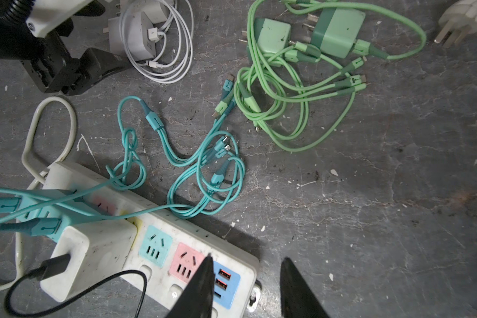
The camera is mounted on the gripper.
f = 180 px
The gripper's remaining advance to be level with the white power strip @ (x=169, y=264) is 2.7 inches.
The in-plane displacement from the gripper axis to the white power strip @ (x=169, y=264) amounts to 3.3 inches to the left and 3.8 inches down.
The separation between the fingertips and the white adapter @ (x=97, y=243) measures 6.0 inches.
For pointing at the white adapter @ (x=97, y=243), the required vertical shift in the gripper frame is down.
